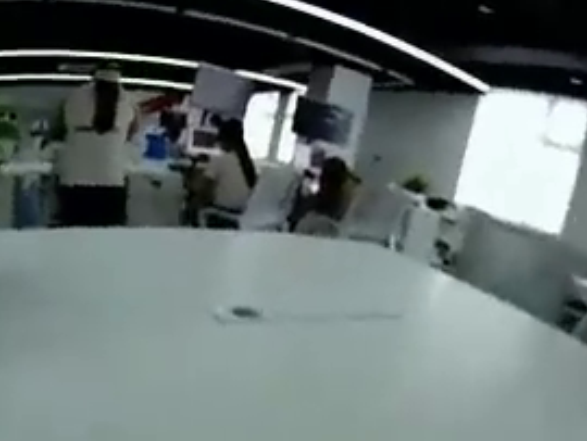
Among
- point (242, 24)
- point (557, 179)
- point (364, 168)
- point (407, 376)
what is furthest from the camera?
point (364, 168)

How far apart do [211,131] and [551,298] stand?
2607 mm

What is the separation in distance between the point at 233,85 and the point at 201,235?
2605 millimetres

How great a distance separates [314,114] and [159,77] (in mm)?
3666

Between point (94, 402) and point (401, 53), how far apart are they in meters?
5.75

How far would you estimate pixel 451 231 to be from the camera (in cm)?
439.0

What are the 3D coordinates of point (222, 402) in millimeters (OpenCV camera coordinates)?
(-62, 152, 365)

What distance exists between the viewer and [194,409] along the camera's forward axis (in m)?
0.35

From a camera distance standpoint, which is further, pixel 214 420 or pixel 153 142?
pixel 153 142

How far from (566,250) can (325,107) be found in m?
2.51

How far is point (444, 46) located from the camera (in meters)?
4.65

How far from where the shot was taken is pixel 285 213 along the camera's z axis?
299.6 cm

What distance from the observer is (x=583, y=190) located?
4152mm

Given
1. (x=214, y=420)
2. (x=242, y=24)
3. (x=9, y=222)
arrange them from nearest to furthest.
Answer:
(x=214, y=420) → (x=9, y=222) → (x=242, y=24)

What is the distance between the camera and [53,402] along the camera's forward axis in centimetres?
31.3

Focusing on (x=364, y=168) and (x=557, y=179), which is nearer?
(x=557, y=179)

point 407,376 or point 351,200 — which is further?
point 351,200

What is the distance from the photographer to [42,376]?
35.0cm

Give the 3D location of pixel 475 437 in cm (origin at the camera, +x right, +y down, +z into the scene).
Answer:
(17.3, 19.6, 37.2)

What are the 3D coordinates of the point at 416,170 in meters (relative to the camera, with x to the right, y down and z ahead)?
(1.579, -0.708, 5.924)

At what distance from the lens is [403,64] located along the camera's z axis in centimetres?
572.2

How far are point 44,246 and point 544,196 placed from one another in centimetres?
489.2

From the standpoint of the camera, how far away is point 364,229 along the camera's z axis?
318.9cm
